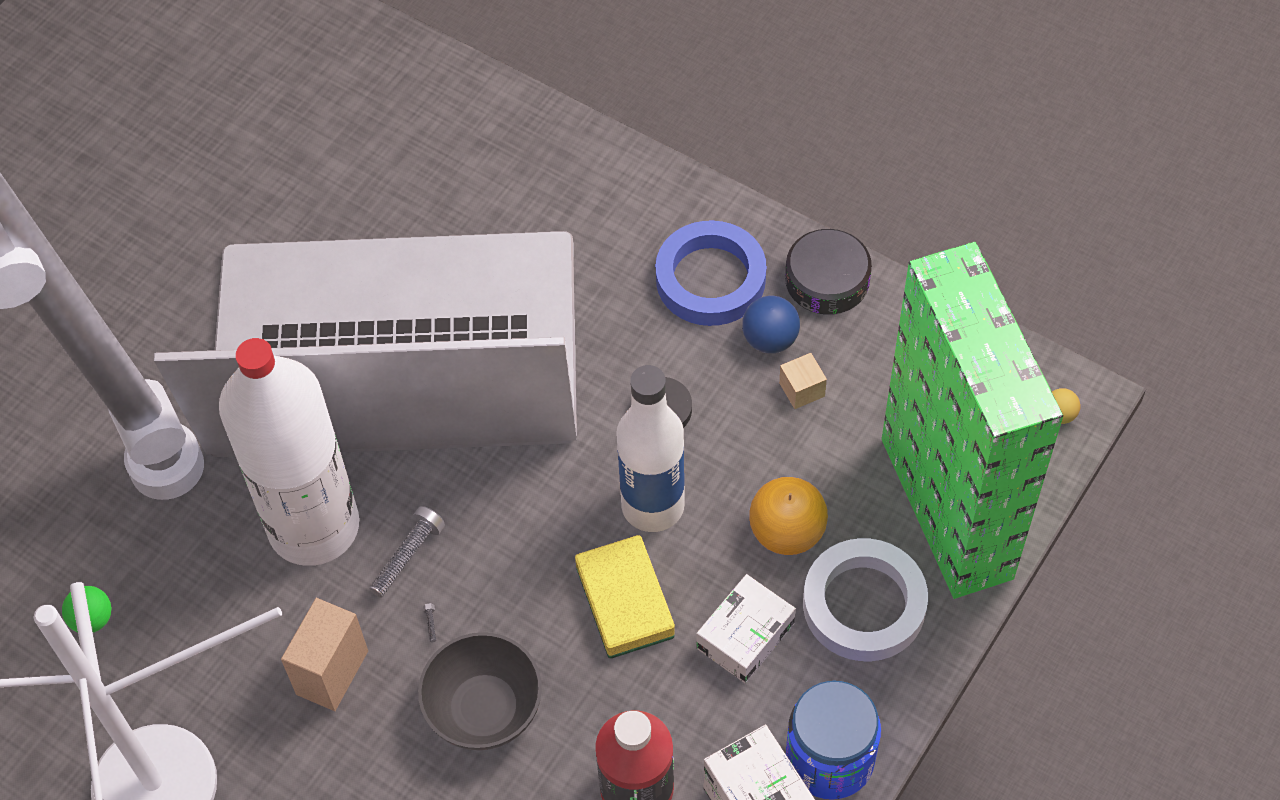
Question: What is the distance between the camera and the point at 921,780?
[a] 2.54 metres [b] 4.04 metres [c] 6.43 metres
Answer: a

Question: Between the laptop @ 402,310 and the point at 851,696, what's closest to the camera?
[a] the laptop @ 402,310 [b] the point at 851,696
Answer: b

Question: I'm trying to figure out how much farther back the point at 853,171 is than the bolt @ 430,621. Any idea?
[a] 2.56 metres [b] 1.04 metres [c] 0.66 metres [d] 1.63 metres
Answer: b

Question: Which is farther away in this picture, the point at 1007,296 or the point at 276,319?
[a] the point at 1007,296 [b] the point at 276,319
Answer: a

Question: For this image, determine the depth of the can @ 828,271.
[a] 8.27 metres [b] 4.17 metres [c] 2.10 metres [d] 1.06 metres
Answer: c

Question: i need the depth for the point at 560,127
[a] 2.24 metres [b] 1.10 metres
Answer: a

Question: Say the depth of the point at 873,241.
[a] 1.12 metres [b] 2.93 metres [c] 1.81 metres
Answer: b

